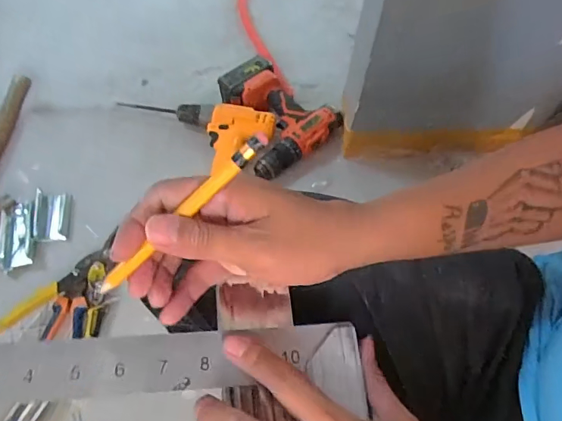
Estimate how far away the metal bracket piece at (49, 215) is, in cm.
73.3
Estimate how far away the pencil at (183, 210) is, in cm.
25.7
